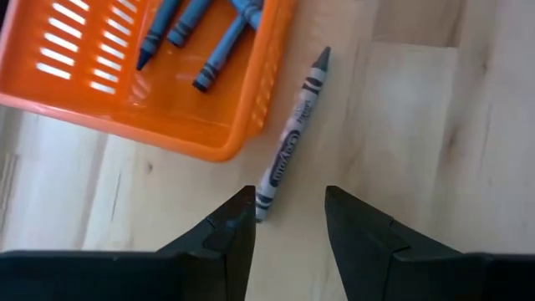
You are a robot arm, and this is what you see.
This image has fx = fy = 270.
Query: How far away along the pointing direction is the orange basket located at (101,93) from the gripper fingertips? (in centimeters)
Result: 5.0
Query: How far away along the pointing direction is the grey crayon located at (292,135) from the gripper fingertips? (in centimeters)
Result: 2.8
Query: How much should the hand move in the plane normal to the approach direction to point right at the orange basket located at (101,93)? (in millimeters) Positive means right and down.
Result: [-101, -36]
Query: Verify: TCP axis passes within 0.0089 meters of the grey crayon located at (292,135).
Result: No
